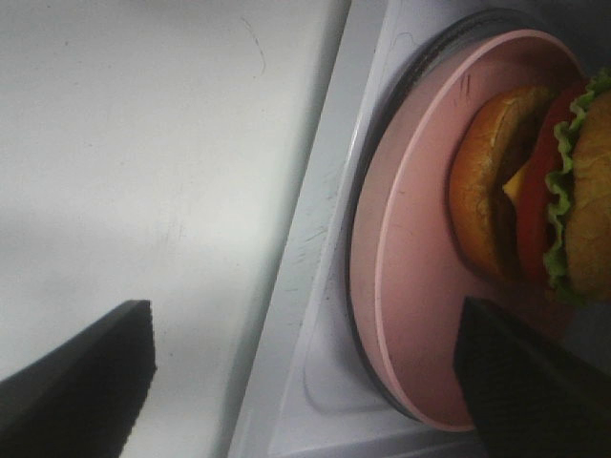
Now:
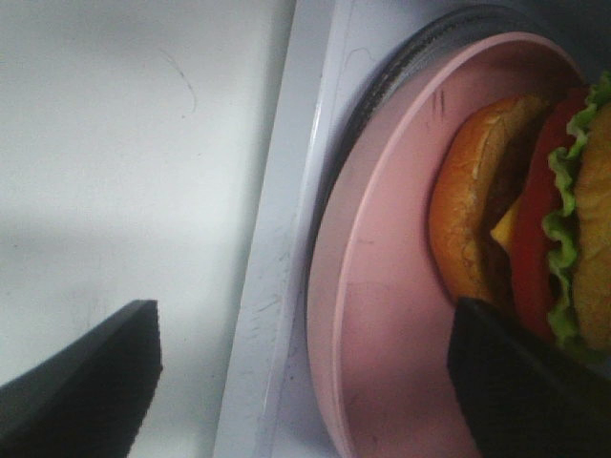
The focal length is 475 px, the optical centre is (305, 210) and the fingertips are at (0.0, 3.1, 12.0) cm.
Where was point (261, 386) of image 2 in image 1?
[304, 299]
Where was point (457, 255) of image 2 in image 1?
[472, 208]
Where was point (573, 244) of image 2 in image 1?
[568, 197]
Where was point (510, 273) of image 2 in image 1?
[515, 221]
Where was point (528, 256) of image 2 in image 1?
[531, 206]
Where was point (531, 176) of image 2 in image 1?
[539, 142]
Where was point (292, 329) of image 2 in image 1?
[333, 257]
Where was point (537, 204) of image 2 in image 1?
[543, 164]
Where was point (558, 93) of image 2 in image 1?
[564, 84]
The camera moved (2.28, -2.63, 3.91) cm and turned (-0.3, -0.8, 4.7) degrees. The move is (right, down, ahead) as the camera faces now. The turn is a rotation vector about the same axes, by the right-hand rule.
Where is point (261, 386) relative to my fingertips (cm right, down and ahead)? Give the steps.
In image 1: (304, 299)
Lens distortion: small
Corrected for the turn = (304, 299) rotated by (0.3, 0.8, -4.7) degrees = (318, 296)
Shift in y = 296 - 386 = -90 px
Pixels from centre = 296 - 210 = 86 px
Depth = (focal length * move down - pixels from centre * move ahead) / shift = (475 * (-2.63) - 86 * 3.91) / (-90) = (-1249.25 - 336.26) / (-90) = -1585.51 / (-90) = 17.6 cm
Right of the camera = (x - centre x) * depth / focal length = (261 - 305) * 17.6 / 475 = -1.6 cm
Down from the camera = (y - centre y) * depth / focal length = (386 - 210) * 17.6 / 475 = 6.5 cm
From the fingertips = (right, down, depth) - fingertips = (-1.6, 6.5, 17.6) - (0.0, 3.1, 12.0) = (-1.6, 3.4, 5.6) cm
Would the fingertips close on that exact spot? no
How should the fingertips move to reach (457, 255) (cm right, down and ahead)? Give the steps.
In image 1: (472, 208)
Lens distortion: small
Corrected for the turn = (472, 208) rotated by (0.3, 0.8, -4.7) degrees = (479, 191)
Shift in y = 191 - 255 = -64 px
Pixels from centre = 191 - 210 = -19 px
Depth = (focal length * move down - pixels from centre * move ahead) / shift = (475 * (-2.63) - (-19) * 3.91) / (-64) = (-1249.25 - (-74.29)) / (-64) = -1174.96 / (-64) = 18.4 cm
Right of the camera = (x - centre x) * depth / focal length = (457 - 305) * 18.4 / 475 = 5.9 cm
Down from the camera = (y - centre y) * depth / focal length = (255 - 210) * 18.4 / 475 = 1.7 cm
From the fingertips = (right, down, depth) - fingertips = (5.9, 1.7, 18.4) - (0.0, 3.1, 12.0) = (5.9, -1.4, 6.4) cm
Would the fingertips close on that exact spot? no
